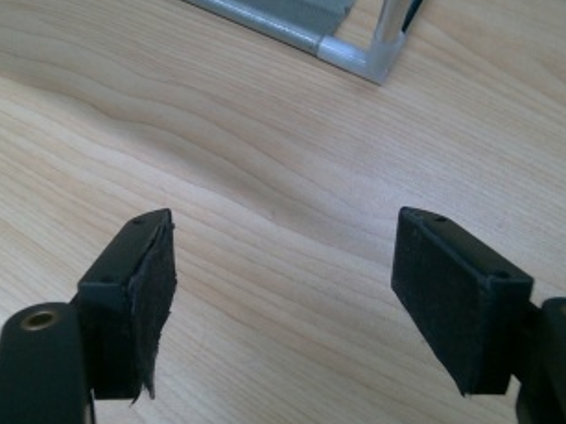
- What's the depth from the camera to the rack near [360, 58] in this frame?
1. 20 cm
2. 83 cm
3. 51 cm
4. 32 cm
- 1
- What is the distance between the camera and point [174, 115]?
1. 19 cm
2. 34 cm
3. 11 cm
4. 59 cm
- 1
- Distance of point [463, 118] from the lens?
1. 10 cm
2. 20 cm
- 2
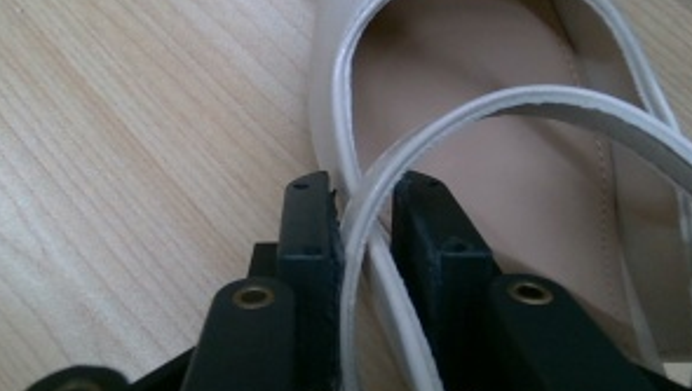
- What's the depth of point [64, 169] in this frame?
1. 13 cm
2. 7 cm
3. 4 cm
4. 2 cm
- 1
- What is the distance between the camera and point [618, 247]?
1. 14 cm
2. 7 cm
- 1
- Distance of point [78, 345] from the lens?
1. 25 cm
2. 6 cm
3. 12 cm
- 3
